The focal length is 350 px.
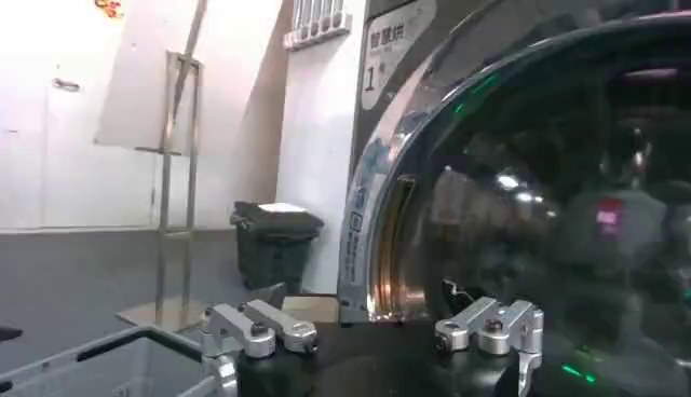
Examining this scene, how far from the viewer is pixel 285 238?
69.66 inches

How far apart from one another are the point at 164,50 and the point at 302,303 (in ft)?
3.443

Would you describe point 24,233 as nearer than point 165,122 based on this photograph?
No

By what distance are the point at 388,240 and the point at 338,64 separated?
1558 millimetres

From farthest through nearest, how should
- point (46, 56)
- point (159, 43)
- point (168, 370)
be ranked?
point (46, 56), point (159, 43), point (168, 370)

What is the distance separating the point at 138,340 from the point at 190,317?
2.145ft

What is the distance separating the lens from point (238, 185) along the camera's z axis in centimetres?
332.5

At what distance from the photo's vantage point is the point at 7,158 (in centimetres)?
247.2

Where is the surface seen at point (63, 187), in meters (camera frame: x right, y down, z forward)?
(-2.218, -0.129, 2.708)

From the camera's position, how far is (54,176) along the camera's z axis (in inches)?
104.82

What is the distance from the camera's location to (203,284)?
1889 mm

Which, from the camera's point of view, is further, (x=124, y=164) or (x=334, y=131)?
(x=124, y=164)

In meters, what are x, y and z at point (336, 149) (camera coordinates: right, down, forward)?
(-0.059, -0.278, 1.810)

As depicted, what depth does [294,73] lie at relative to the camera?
2056mm

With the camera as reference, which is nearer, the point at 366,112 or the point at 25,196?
the point at 366,112

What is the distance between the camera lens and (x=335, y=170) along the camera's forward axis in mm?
1814

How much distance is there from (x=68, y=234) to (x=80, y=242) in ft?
1.152

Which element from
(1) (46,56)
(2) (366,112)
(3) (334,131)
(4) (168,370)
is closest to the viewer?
(2) (366,112)

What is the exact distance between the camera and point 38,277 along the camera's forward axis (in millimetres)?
1738

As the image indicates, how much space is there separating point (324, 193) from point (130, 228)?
2130mm

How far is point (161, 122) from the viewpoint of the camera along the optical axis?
1354 millimetres

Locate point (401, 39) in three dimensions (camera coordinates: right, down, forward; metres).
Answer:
(0.065, -0.199, 0.424)

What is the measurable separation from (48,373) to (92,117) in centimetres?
272.5
